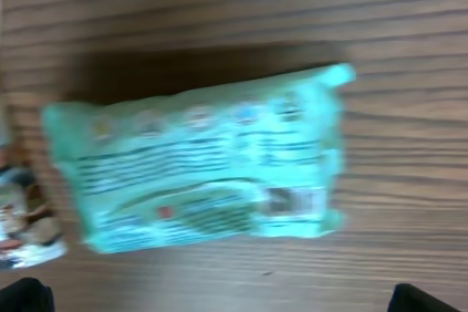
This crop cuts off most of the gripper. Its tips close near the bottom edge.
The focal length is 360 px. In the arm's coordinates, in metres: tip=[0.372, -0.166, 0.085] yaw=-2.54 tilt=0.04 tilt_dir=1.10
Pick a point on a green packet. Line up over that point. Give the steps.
Green packet: at (204, 165)
Where the gripper would land: (220, 177)
Offset right in the picture ≈ -0.007 m
Offset up in the picture ≈ 0.006 m
Picture right, in the arm's axes = (cos(yaw), sin(yaw)) = (cos(-2.54), sin(-2.54)) = (-0.824, -0.566)
Picture up, in the arm's axes = (-sin(yaw), cos(yaw)) = (0.566, -0.824)
Move = offset right · picture right + offset up · picture up = -0.007 · (-0.824, -0.566) + 0.006 · (0.566, -0.824) = (0.009, -0.001) m
New position = tip + move = (0.372, -0.166) + (0.009, -0.001) = (0.381, -0.167) m
Length of the move = √(0.009² + (-0.001)²) = 0.009 m
Lined up to begin with (within 0.02 m)? 0.009 < 0.02, so yes
